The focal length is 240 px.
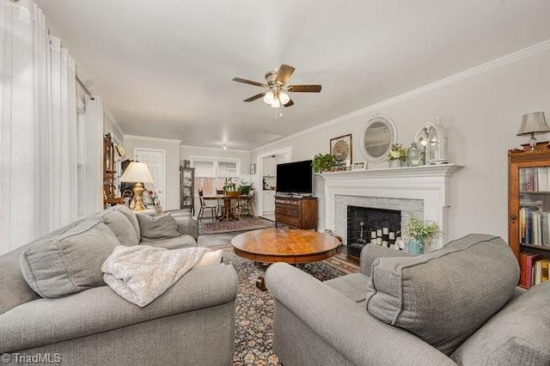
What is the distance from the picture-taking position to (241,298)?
2234 mm

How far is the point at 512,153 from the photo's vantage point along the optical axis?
2.14 metres

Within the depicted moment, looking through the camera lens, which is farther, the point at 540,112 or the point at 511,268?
the point at 540,112

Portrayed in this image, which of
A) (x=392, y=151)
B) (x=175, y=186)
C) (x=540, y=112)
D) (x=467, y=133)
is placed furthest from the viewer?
(x=175, y=186)

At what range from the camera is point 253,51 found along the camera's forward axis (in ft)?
7.35

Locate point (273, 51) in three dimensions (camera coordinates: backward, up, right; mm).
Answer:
(-2230, 1251, -12)

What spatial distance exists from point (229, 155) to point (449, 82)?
263 inches

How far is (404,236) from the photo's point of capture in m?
3.20

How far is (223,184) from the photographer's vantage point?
8367 millimetres

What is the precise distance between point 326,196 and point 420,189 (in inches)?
72.3

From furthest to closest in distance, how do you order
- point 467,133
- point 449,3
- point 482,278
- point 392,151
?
point 392,151
point 467,133
point 449,3
point 482,278

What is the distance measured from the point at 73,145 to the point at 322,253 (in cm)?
249

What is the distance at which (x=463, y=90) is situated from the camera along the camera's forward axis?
2.73 meters

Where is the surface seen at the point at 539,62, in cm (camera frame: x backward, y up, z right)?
(-220, 113, 247)

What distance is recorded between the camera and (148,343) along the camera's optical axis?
1030 mm

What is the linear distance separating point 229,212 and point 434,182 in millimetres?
5564

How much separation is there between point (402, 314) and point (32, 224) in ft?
6.97

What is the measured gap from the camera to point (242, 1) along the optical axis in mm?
1646

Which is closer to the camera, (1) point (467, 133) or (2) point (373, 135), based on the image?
(1) point (467, 133)

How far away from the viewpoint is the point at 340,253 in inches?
149

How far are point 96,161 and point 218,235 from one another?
2.67 m

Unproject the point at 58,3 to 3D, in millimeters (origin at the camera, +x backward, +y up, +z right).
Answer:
(-1685, 1283, -1548)

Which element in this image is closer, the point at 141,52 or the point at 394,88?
the point at 141,52
